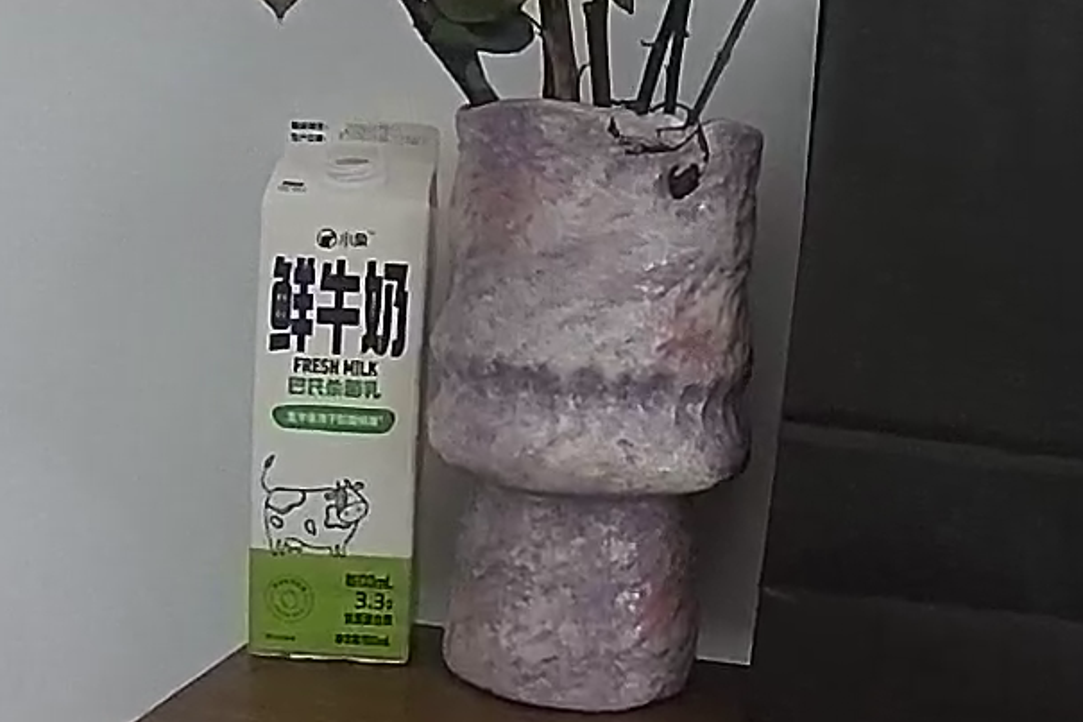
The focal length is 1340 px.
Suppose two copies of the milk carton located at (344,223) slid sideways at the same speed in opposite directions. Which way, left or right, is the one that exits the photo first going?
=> left
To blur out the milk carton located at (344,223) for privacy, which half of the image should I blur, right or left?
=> left
